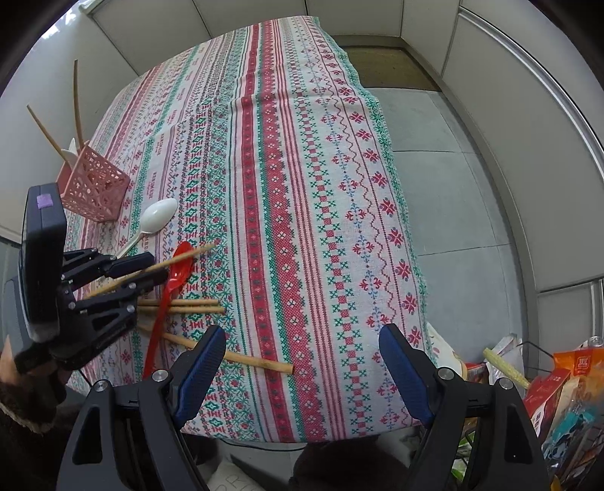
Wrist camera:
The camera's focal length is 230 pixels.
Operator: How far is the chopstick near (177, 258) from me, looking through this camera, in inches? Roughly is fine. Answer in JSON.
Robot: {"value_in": 8}
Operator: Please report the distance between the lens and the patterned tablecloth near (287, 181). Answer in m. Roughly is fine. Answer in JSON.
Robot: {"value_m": 0.21}
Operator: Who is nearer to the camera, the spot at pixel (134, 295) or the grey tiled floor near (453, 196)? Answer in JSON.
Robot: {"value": "spot at pixel (134, 295)"}
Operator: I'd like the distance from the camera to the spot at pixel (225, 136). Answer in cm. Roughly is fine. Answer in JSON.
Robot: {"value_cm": 24}
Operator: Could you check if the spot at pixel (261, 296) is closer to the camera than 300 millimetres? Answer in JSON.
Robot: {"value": true}
